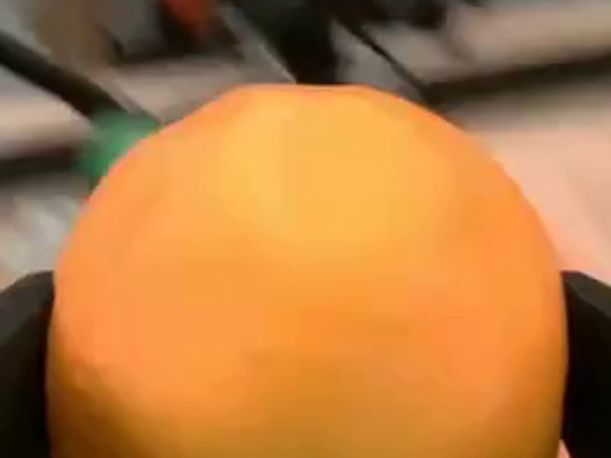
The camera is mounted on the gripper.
* **the surface at (139,118) depth from viewpoint:** 59.8 centimetres.
* **the surface at (337,388) ↔ the surface at (600,10) distance:** 73.9 centimetres.
* **the surface at (360,438) camera distance:** 7.8 centimetres.
* **spatial distance the surface at (165,78) to the surface at (360,438):** 73.9 centimetres.
* **sensor-to-surface at (337,388) distance:** 7.8 centimetres.
* **farther of the surface at (605,329) and the surface at (165,78):** The surface at (165,78).
